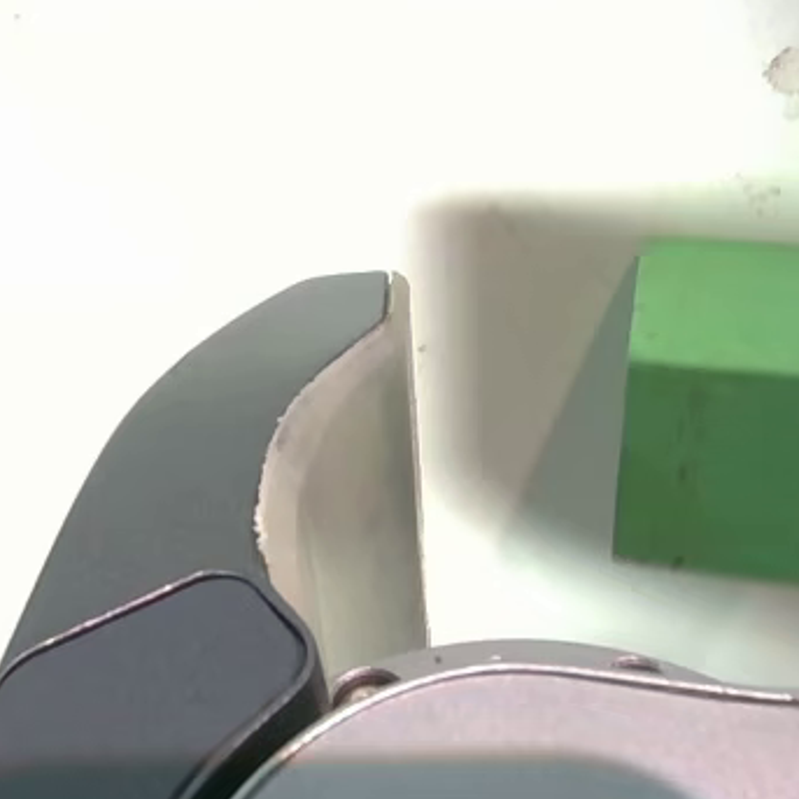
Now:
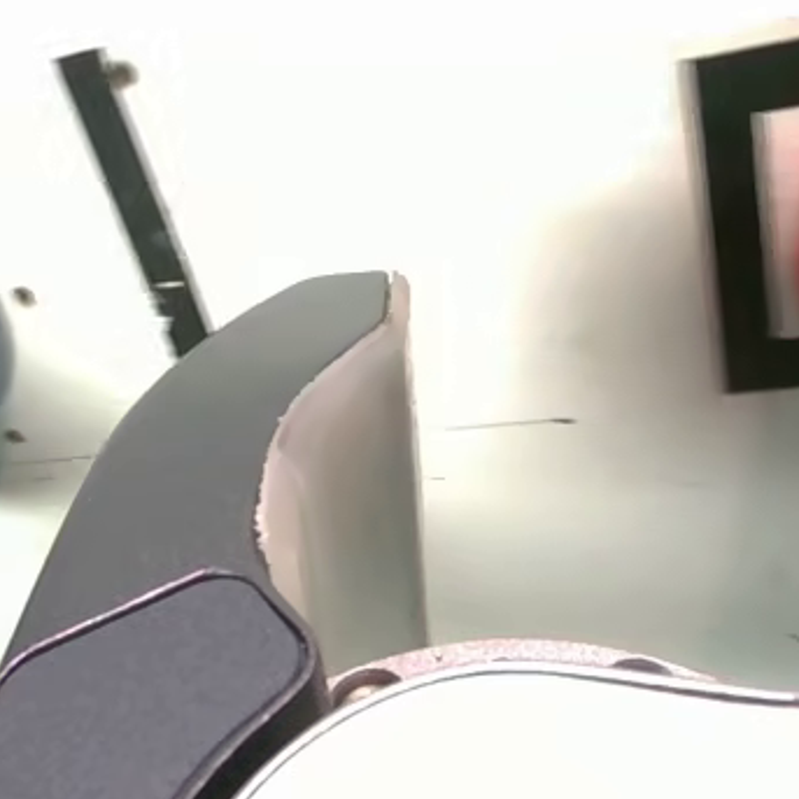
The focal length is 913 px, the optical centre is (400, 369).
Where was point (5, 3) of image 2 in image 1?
out of view
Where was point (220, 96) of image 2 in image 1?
hidden
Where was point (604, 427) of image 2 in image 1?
out of view
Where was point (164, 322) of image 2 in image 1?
out of view
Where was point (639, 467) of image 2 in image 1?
out of view
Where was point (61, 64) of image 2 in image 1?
out of view
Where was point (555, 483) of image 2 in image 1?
out of view
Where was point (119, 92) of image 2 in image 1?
out of view
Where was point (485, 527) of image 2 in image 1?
out of view
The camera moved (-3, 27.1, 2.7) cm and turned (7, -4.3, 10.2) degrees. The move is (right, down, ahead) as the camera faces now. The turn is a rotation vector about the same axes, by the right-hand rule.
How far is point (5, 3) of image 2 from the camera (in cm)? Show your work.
Same point in image 1: out of view, so can't triangulate
Depth ≈ 28.5 cm
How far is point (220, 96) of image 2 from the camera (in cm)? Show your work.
Same point in image 1: hidden, so can't triangulate
Depth ≈ 28.4 cm
